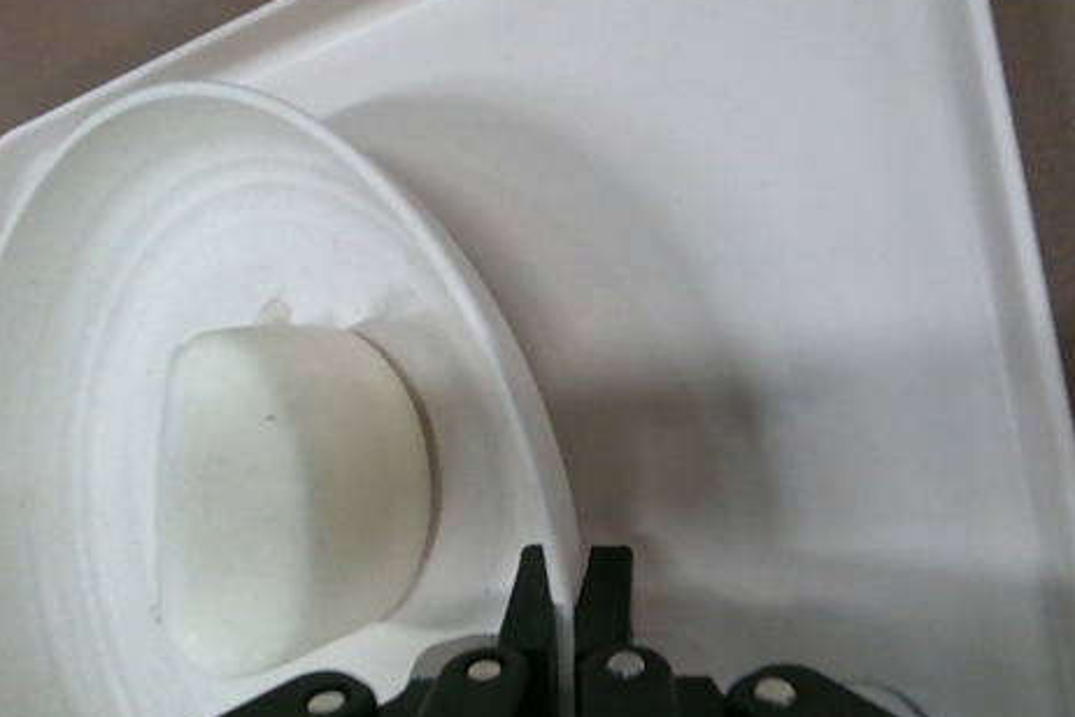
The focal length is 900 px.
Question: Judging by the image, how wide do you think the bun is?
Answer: 0.05 metres

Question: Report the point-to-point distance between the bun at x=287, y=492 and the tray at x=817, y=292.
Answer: 0.10 metres

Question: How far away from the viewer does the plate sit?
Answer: 0.22 metres

